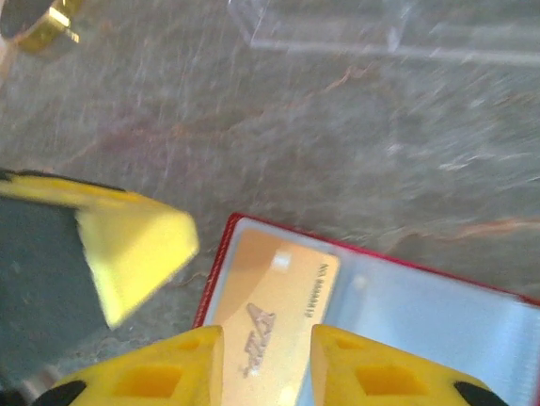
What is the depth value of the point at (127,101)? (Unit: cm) Roughly 29.8 cm.
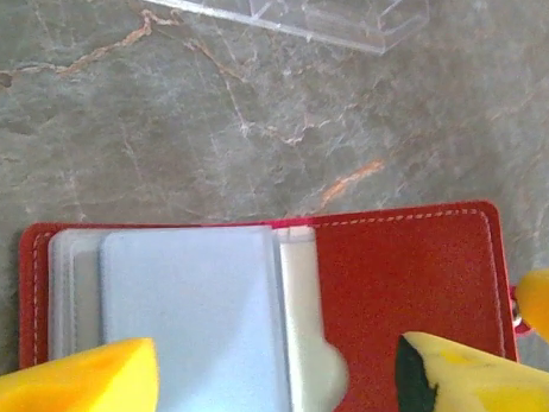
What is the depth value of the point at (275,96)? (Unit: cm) Roughly 19.9 cm.
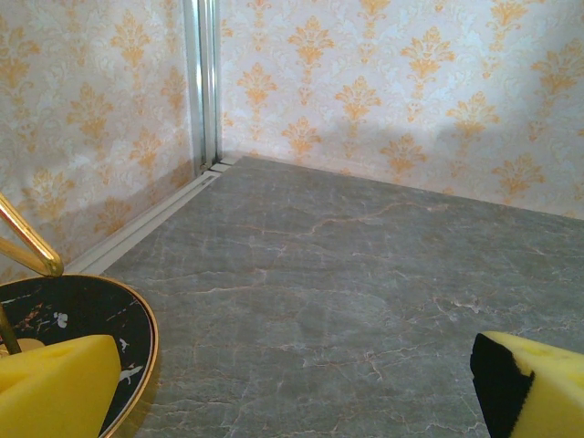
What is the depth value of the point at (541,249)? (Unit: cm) Roughly 36.6 cm.
